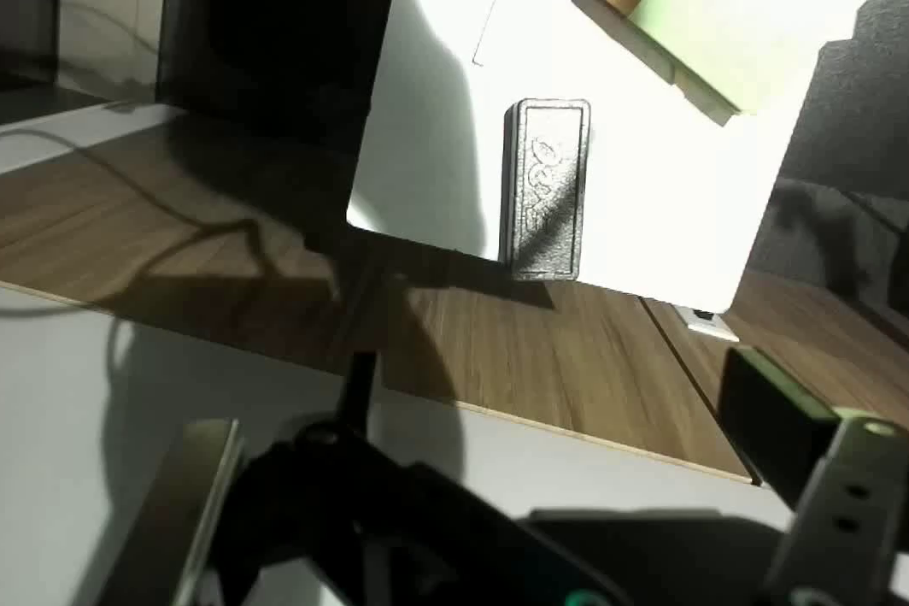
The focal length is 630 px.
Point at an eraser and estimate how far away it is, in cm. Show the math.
Location: (548, 191)
Endpoints: (540, 280), (548, 99)
Apparent span = sqrt((548 - 540)^2 + (280 - 99)^2) = 181 px
True span: about 13.0 cm
Depth = focal length * true span / apparent span = 630 * 13.0 / 181 = 45.2 cm
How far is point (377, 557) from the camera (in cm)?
9.8
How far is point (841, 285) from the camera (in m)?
1.469
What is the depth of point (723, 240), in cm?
46.4
